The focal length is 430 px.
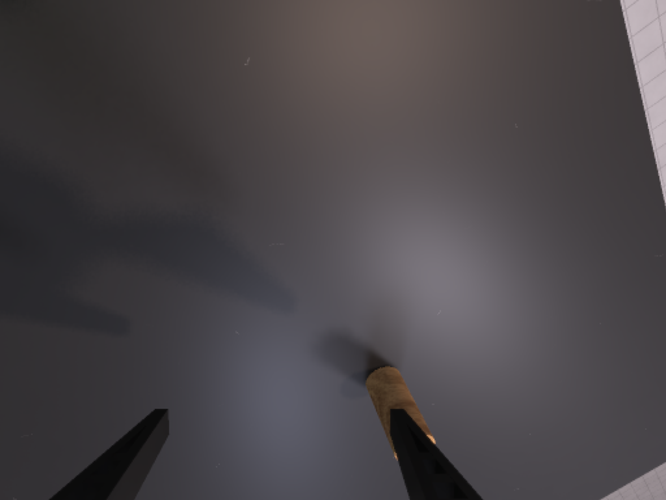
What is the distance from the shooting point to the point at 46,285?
0.532 ft

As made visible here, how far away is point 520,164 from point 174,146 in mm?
144

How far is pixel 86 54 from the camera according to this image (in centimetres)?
12.8

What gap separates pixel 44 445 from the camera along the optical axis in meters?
0.20

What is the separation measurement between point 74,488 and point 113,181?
0.10 meters

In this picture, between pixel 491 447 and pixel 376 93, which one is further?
pixel 491 447

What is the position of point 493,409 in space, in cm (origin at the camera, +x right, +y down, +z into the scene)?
(10.3, 10.2, 28.1)

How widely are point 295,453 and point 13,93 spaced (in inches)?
8.86

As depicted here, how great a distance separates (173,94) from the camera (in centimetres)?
14.0

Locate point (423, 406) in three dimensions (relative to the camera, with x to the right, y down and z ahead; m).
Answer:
(0.054, 0.094, 0.261)

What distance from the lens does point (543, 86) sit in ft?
0.57

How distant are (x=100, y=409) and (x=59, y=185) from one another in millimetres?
114

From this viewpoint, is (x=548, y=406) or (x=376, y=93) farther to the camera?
(x=548, y=406)

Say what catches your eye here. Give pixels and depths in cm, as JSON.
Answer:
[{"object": "cylinder", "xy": [393, 396], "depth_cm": 21.7}]

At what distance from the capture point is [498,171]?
0.19 metres

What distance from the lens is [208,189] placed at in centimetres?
16.0

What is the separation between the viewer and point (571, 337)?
0.26 metres

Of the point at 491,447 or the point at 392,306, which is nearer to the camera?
the point at 392,306
